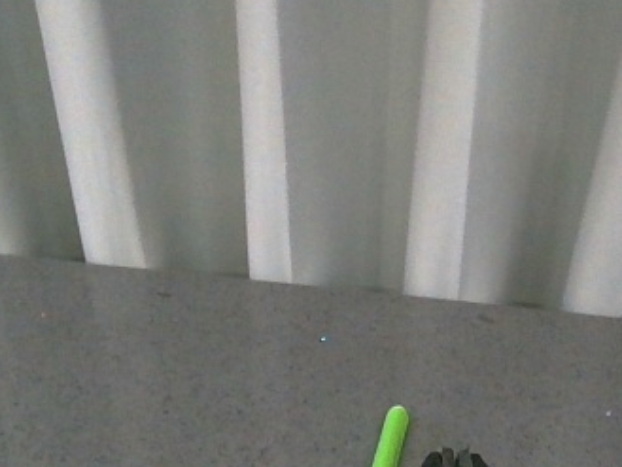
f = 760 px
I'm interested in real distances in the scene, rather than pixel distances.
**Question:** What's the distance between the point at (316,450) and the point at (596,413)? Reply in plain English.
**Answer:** A string stretched from the point at (316,450) to the point at (596,413) would measure 0.209 m.

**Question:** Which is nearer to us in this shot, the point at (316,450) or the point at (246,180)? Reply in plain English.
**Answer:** For the point at (316,450) versus the point at (246,180), closer to the camera is the point at (316,450).

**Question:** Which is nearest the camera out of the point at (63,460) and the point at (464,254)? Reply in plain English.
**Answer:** Of the point at (63,460) and the point at (464,254), nearest the camera position is the point at (63,460).

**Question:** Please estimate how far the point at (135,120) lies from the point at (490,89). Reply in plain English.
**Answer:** Measured point to point, the point at (135,120) and the point at (490,89) are 0.295 m apart.

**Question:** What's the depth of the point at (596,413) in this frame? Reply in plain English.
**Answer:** The point at (596,413) appears at a camera distance of 0.526 m.

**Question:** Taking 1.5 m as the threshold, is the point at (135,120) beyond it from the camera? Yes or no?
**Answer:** no

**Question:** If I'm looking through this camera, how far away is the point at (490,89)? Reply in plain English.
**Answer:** The point at (490,89) sits 0.576 m from the camera.

